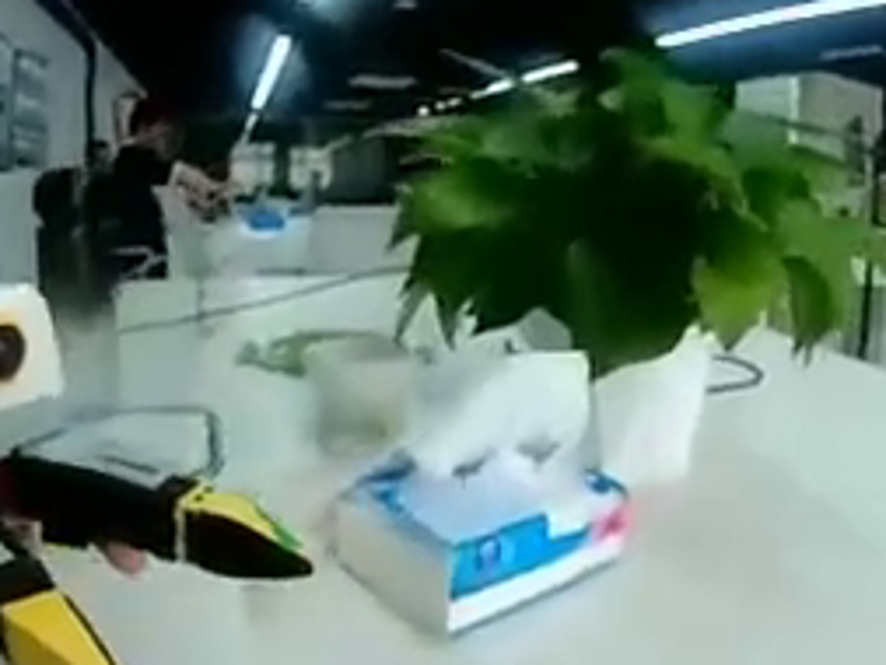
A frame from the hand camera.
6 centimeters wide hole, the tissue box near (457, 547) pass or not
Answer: No
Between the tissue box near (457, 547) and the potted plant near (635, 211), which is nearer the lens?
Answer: The tissue box
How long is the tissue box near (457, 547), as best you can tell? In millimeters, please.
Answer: About 159 millimeters
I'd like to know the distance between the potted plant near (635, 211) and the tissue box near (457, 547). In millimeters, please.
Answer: About 237 millimeters
